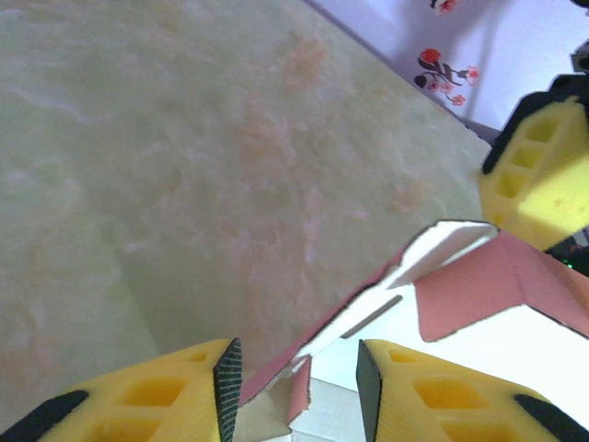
Let me know the depth of the spot at pixel (x=179, y=171). I need it in cm. No need to be exact.
23 centimeters.
Between the spot at pixel (x=579, y=145) and the spot at pixel (x=179, y=171), how far is it (cm)? No need to be exact.
20 centimeters.
How far back from the lens is the spot at pixel (x=472, y=199) (cm)? No need to be exact.
42 centimeters.
I want to know how far the spot at pixel (x=463, y=122) is from the camera. I need it in cm. No need to be exact.
65 centimeters.
Find the distance between the spot at pixel (x=88, y=340) and the spot at pixel (x=472, y=199). I need it in cm. No need to be exact.
41 centimeters.
Say how far the spot at pixel (x=463, y=122) is from the spot at pixel (x=74, y=372). I need it in cm. No need to be exact.
69 centimeters.
The spot at pixel (x=579, y=145) farther than the spot at pixel (x=474, y=223) by (cm)? No need to be exact.
3 centimeters.
From the camera, how far is the spot at pixel (x=74, y=372) (cm)? No need to be exact.
14 centimeters.
